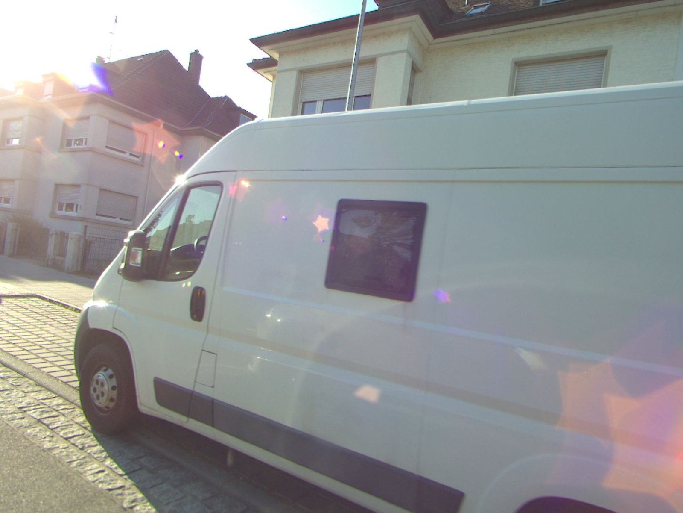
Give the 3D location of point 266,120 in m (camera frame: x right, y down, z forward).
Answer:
(-0.49, -0.85, 2.80)

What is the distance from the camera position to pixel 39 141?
72.0ft

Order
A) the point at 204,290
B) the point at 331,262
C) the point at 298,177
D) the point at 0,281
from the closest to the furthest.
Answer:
the point at 331,262
the point at 298,177
the point at 204,290
the point at 0,281

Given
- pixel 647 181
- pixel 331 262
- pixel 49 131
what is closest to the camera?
pixel 647 181

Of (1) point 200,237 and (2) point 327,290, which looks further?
(1) point 200,237

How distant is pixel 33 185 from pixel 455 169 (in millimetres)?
25619

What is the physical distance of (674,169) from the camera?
157 centimetres

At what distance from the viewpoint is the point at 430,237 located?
6.76 feet

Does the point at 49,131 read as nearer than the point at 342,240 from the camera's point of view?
No

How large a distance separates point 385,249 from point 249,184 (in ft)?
3.48

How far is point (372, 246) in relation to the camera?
2261 millimetres

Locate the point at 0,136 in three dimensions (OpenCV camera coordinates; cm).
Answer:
(-1786, -606, 2321)

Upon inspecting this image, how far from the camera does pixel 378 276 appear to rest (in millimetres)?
2165

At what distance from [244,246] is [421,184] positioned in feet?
3.90

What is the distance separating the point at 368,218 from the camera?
7.51 ft

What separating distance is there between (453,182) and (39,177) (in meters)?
25.5

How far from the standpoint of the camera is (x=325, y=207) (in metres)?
2.41

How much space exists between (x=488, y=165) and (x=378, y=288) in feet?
2.53

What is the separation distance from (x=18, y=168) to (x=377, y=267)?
2547 cm

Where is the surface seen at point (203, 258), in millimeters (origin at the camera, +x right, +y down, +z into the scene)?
(-908, 13, 2833)

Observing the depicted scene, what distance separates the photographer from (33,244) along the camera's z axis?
15153mm

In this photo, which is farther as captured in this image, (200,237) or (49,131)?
(49,131)

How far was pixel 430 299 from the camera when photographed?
2.03m
